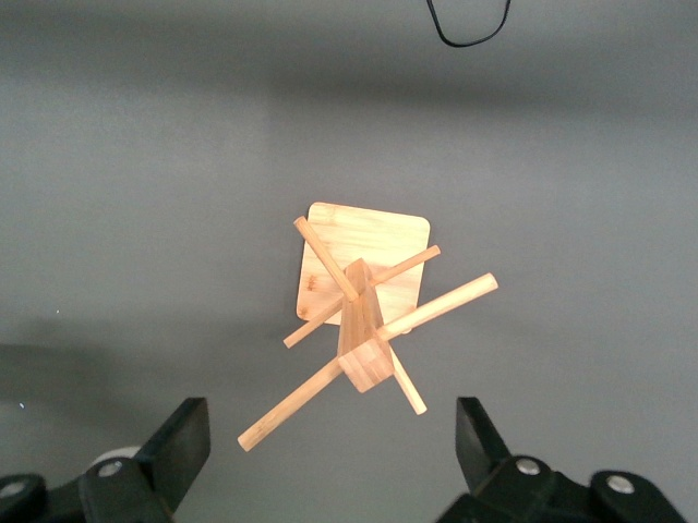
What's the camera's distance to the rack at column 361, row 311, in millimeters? Approx. 306 millimeters
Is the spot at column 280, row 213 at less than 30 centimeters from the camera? No
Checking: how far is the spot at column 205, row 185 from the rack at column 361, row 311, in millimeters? Approx. 362 millimeters
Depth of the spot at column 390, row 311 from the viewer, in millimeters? Approx. 596 millimeters
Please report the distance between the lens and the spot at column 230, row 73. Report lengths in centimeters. Approx. 55.2 centimeters
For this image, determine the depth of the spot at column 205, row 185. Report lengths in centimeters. Approx. 57.0 centimeters
